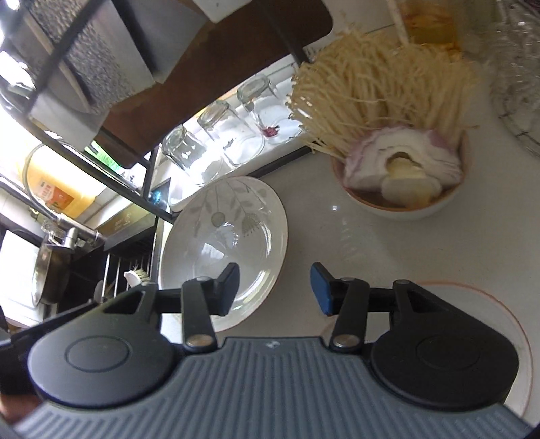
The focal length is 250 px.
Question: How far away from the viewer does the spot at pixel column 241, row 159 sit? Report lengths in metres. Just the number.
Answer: 0.342

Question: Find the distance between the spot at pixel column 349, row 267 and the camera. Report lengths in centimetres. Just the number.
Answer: 21.7

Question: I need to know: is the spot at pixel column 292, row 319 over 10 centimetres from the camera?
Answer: yes

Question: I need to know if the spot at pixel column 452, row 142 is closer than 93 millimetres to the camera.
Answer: no

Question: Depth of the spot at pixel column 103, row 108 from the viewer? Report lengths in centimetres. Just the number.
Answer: 21.7

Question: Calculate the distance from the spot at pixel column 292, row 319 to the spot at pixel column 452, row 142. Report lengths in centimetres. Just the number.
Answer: 20.7

